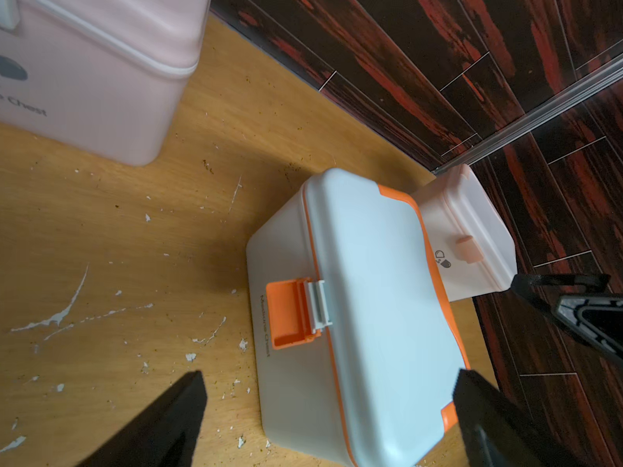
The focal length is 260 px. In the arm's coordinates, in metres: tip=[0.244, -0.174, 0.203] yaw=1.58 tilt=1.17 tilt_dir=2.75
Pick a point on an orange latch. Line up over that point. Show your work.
Orange latch: pixel (289, 315)
Where the gripper would land: (169, 397)
Offset right in the image ≈ 0.043 m
Offset up in the image ≈ 0.050 m
Image right, in the arm's axes = (cos(yaw), sin(yaw)) = (cos(1.58), sin(1.58)) = (-0.009, 1.000)
Image up, in the arm's axes = (-sin(yaw), cos(yaw)) = (-1.000, -0.009)
Move = offset right × image right + offset up × image up = 0.043 × (-0.009, 1.000) + 0.050 × (-1.000, -0.009) = (-0.050, 0.043) m
Goal = tip + move = (0.244, -0.174) + (-0.050, 0.043) = (0.194, -0.131) m
Distance to move = √((-0.050)² + 0.043²) = 0.066 m
Lined up to begin with (within 0.02 m)? 0.066 ≥ 0.02, so no
